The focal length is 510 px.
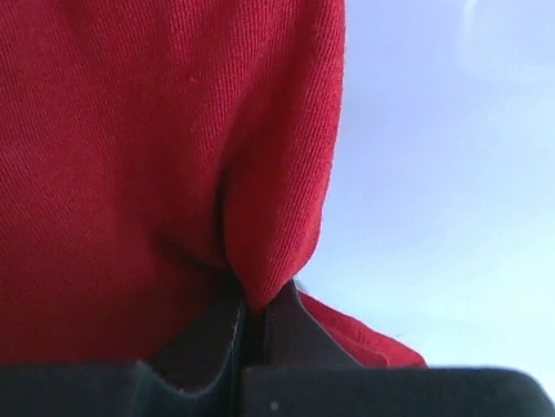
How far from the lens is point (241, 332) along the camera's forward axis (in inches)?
3.78

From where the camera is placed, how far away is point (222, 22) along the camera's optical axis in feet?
0.363

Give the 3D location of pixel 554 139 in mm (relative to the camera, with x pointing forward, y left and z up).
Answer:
(165, -91, 23)

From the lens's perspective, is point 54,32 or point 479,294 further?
point 479,294

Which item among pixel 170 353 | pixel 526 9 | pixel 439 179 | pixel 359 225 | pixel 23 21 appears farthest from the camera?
pixel 359 225

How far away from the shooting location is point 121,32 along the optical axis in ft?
0.368

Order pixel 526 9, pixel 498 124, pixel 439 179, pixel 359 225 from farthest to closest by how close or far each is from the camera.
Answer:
1. pixel 359 225
2. pixel 439 179
3. pixel 498 124
4. pixel 526 9

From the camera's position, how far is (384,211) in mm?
225

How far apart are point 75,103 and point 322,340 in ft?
0.260

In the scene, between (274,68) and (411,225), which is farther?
(411,225)

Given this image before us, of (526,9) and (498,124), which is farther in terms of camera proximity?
(498,124)

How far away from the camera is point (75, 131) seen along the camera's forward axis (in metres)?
0.122

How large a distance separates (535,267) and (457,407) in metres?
0.221

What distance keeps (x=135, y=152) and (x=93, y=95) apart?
1.7cm

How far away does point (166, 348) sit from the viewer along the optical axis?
89 millimetres

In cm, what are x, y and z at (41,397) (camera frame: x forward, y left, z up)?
(3.3, 1.5, -1.2)

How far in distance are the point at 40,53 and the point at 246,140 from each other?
0.164ft

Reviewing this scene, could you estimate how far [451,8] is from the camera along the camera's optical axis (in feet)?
0.469

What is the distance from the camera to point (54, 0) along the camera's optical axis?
0.110 metres

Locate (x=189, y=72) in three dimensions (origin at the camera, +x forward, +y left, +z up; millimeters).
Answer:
(116, 20, 31)

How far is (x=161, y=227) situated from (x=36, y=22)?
5.7cm

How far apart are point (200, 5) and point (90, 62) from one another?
0.029m

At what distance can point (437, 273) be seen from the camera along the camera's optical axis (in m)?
0.251
